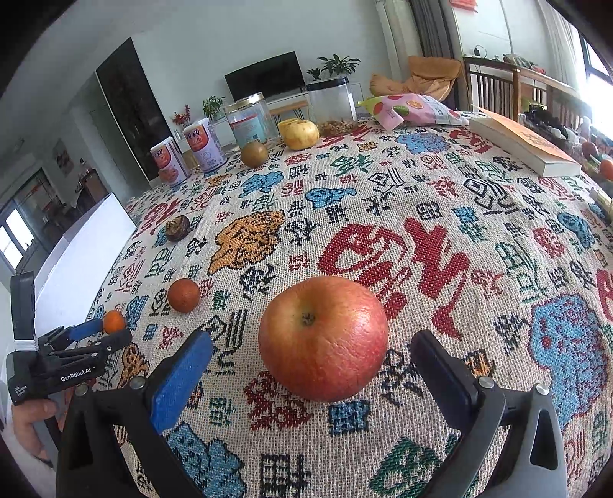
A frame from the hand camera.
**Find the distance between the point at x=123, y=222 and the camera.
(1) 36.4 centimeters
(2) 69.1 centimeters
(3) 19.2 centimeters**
(1) 36.4 centimeters

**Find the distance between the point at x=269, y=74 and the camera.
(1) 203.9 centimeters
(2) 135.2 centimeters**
(1) 203.9 centimeters

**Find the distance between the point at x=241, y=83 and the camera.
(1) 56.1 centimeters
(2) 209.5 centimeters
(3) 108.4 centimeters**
(2) 209.5 centimeters

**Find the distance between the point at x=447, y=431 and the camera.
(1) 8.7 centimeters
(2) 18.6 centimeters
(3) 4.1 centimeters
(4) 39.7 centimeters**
(1) 8.7 centimeters

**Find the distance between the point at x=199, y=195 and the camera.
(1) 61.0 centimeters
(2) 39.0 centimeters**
(2) 39.0 centimeters

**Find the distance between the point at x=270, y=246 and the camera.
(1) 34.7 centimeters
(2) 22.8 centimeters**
(2) 22.8 centimeters

